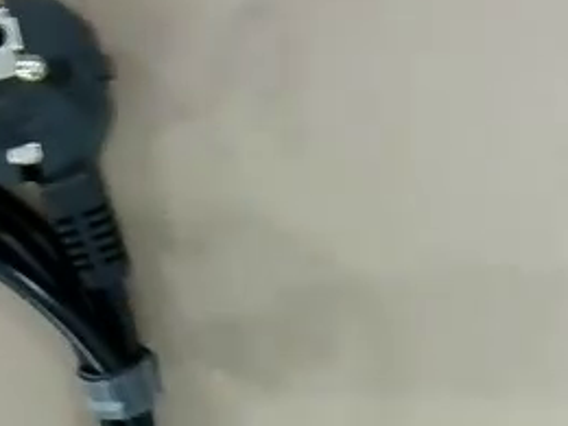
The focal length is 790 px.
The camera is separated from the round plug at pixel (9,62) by 14.0 centimeters.
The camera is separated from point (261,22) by 17.6 centimeters.
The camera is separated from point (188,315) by 19.3 centimeters.
